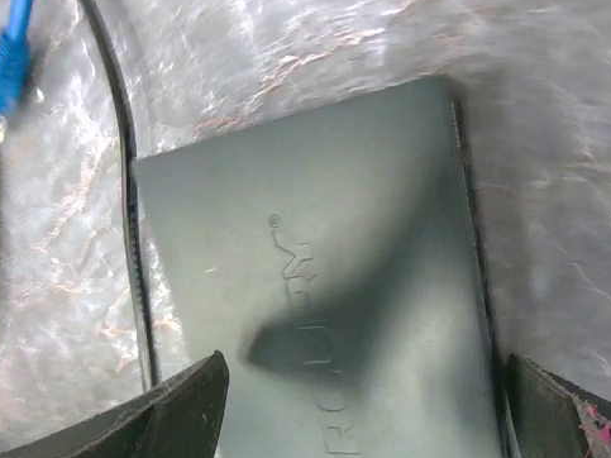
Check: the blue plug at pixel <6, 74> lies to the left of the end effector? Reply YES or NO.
YES.

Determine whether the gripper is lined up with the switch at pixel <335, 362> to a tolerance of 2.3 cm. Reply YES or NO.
YES.

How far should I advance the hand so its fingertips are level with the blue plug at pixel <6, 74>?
That'd be 98 mm.

